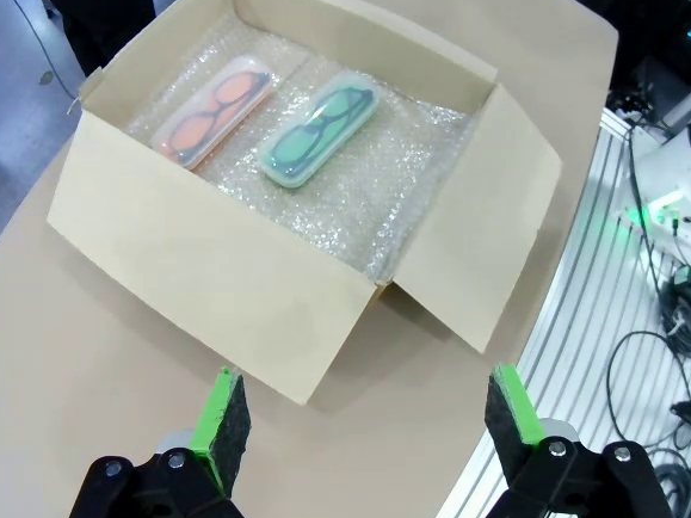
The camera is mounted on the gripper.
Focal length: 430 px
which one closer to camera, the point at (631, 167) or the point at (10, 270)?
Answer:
point at (10, 270)
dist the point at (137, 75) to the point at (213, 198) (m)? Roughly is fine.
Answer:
0.21
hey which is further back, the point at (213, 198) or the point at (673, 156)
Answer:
point at (673, 156)
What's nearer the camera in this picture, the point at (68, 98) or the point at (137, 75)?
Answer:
point at (137, 75)
